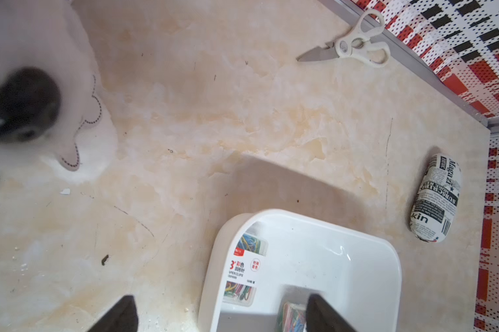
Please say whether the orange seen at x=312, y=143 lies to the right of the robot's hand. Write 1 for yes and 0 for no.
No orange in view, so I can't say.
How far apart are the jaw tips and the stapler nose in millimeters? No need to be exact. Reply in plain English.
I don't see the stapler nose anywhere in the frame.
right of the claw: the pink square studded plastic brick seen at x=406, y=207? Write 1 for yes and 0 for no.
I'd need a view that shows the pink square studded plastic brick, and this one doesn't.
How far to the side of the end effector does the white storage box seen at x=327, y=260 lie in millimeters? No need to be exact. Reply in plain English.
148 millimetres to the right, roughly.
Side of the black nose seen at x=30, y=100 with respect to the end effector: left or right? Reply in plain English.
For the black nose seen at x=30, y=100, it's left.
